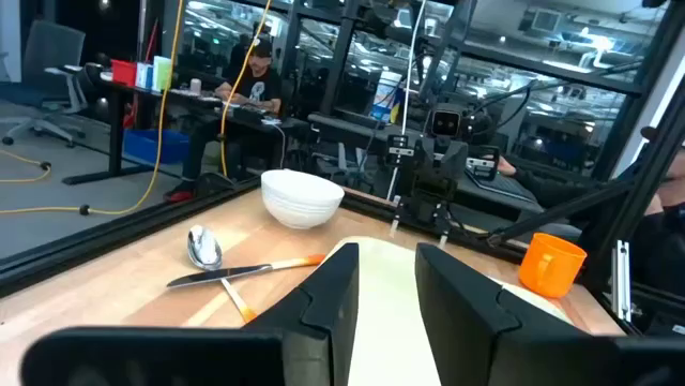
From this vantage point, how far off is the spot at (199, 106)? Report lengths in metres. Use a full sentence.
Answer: The distance from the camera to the spot at (199, 106) comes out to 2.1 meters.
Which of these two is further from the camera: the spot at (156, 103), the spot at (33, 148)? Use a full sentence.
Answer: As for the spot at (156, 103) and the spot at (33, 148), the farther away is the spot at (33, 148).
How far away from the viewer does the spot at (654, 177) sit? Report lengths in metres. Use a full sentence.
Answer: The camera is separated from the spot at (654, 177) by 0.6 meters.
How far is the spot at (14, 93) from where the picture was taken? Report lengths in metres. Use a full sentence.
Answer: From where the picture was taken, the spot at (14, 93) is about 3.0 meters away.
